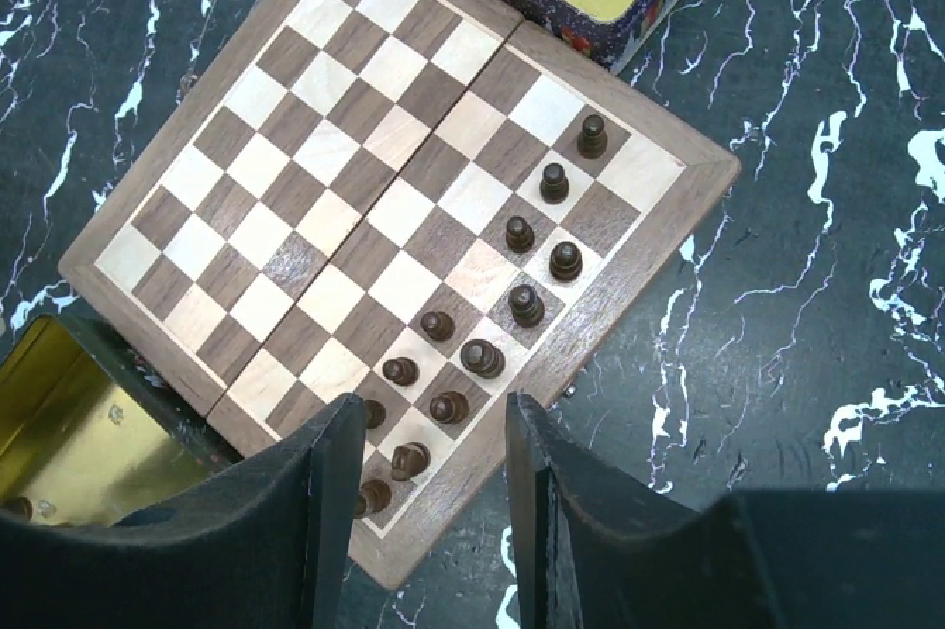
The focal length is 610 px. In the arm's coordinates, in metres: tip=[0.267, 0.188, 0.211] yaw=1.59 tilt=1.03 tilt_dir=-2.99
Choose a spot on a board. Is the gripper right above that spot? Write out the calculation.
Board: at (344, 69)
Where the gripper would land: (519, 416)
Offset right in the image ≈ -0.094 m
Offset up in the image ≈ 0.199 m
Image right, in the arm's axes = (cos(yaw), sin(yaw)) = (cos(1.59), sin(1.59)) = (-0.019, 1.000)
Image up, in the arm's axes = (-sin(yaw), cos(yaw)) = (-1.000, -0.019)
Move = offset right × image right + offset up × image up = -0.094 × (-0.019, 1.000) + 0.199 × (-1.000, -0.019) = (-0.197, -0.098) m
New position = tip + move = (0.267, 0.188) + (-0.197, -0.098) = (0.070, 0.090) m
Length of the move = √((-0.197)² + (-0.098)²) = 0.220 m
Lined up (within 0.02 m)? 0.220 ≥ 0.02, so no
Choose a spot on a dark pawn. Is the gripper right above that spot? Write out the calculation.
Dark pawn: at (564, 258)
Where the gripper would land: (519, 416)
Offset right in the image ≈ 0.028 m
Offset up in the image ≈ 0.071 m
Image right, in the arm's axes = (cos(yaw), sin(yaw)) = (cos(1.59), sin(1.59)) = (-0.019, 1.000)
Image up, in the arm's axes = (-sin(yaw), cos(yaw)) = (-1.000, -0.019)
Move = offset right × image right + offset up × image up = 0.028 × (-0.019, 1.000) + 0.071 × (-1.000, -0.019) = (-0.072, 0.027) m
New position = tip + move = (0.267, 0.188) + (-0.072, 0.027) = (0.195, 0.215) m
Length of the move = √((-0.072)² + 0.027²) = 0.077 m
Lined up (within 0.02 m)? 0.077 ≥ 0.02, so no
